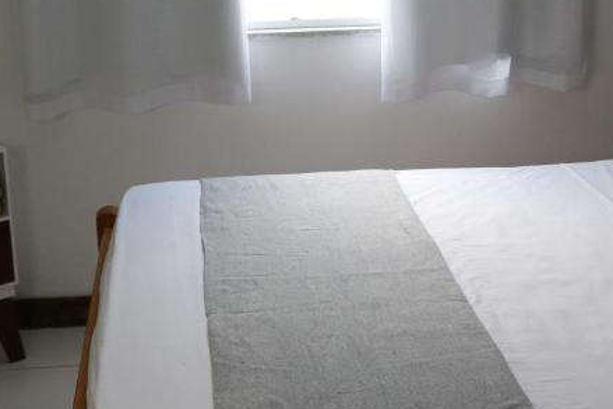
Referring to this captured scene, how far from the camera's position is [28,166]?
364 centimetres

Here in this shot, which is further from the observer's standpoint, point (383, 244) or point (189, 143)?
point (189, 143)

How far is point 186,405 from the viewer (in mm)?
2037

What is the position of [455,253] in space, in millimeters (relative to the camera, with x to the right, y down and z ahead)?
(332, 108, 2688)

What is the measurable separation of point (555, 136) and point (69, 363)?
1647mm

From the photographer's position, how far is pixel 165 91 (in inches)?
140

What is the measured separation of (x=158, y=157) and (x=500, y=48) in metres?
1.09

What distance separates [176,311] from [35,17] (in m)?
1.33

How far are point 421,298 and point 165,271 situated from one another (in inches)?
21.9

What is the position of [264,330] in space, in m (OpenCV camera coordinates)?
(-0.08, 0.24, 2.30)

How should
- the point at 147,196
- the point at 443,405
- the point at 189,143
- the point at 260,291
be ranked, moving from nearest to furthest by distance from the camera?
1. the point at 443,405
2. the point at 260,291
3. the point at 147,196
4. the point at 189,143

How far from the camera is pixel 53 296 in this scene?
3786 millimetres

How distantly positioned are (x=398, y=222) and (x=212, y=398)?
3.04 feet

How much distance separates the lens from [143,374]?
2.14 metres

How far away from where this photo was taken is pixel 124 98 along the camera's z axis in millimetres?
3521

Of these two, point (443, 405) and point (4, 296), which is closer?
point (443, 405)

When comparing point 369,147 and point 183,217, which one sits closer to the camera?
point 183,217

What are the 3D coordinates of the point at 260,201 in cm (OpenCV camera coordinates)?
(-11, -1, 298)

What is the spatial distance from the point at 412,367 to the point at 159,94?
165cm

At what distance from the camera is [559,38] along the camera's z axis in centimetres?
361

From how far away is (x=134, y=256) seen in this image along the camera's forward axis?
268 centimetres

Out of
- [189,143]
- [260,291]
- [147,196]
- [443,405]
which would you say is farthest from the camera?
[189,143]

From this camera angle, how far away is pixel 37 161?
364 centimetres
